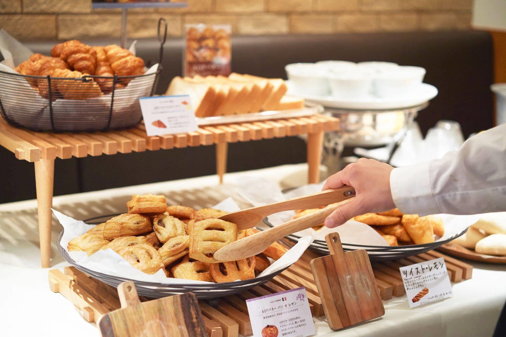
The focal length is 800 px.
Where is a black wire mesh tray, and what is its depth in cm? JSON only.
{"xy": [171, 287], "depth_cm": 113.2}
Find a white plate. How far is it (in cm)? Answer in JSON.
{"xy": [372, 101], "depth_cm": 173.7}
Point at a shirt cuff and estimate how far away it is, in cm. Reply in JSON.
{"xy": [413, 189], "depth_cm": 119.5}
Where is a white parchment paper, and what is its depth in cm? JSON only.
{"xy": [127, 270], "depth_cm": 114.6}
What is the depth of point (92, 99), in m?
1.418
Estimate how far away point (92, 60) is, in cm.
146.4
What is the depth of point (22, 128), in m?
1.478
